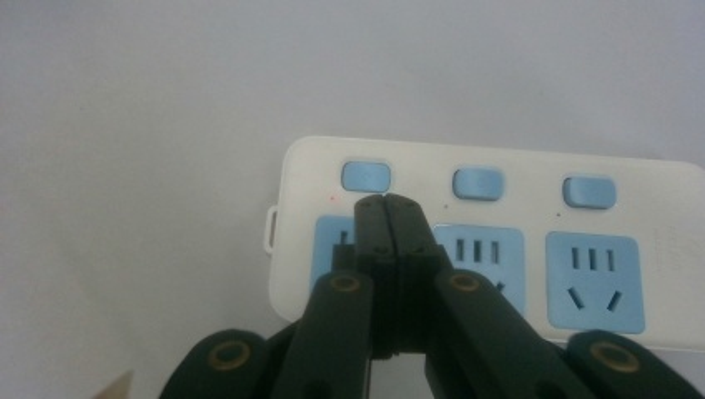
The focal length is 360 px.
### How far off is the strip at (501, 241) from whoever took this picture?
13.2 cm

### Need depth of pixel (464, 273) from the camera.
7.5 cm

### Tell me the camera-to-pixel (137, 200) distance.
16.5 cm

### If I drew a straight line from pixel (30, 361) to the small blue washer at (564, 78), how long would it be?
No small blue washer visible

